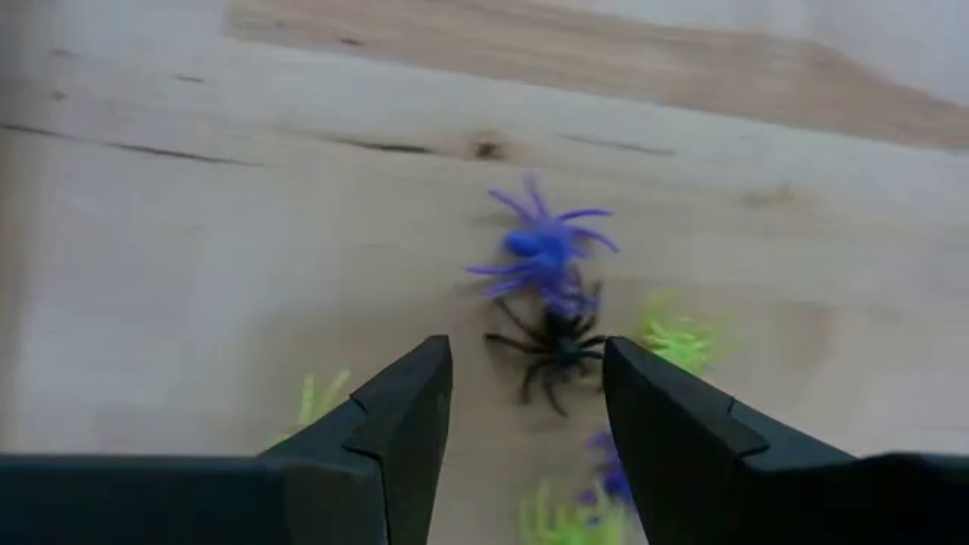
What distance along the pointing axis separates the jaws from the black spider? 8mm
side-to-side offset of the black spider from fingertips right by 7mm
